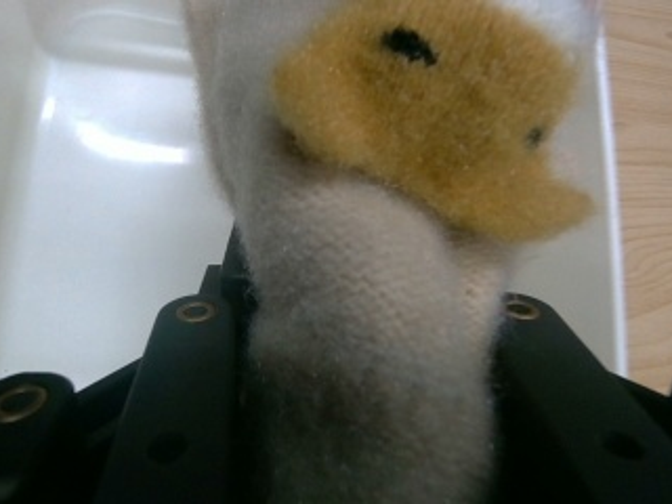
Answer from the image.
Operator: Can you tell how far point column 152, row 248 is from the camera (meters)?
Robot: 0.189 meters
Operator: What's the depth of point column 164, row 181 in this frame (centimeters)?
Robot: 19.5 centimeters
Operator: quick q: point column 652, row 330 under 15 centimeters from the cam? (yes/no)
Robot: no
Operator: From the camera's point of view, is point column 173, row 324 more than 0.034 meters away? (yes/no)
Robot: yes
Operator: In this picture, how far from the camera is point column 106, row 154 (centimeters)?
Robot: 19.0 centimeters
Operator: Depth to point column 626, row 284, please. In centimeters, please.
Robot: 25.9 centimeters
